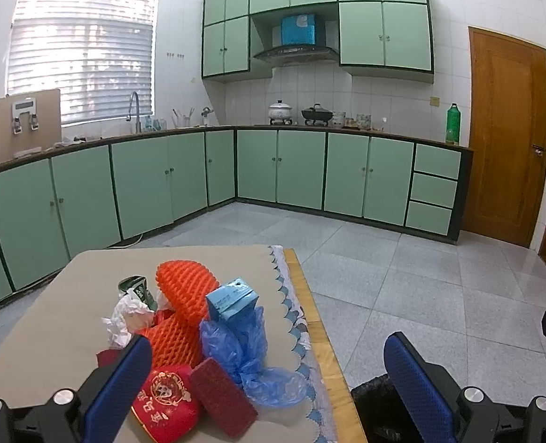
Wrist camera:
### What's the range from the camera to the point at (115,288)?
0.49 m.

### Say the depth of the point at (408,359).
I'd say 0.09 m.

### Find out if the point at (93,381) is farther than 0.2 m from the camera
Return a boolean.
False

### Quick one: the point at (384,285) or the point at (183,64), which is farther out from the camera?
The point at (183,64), by depth.

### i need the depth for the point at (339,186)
It's 2.35 m away.

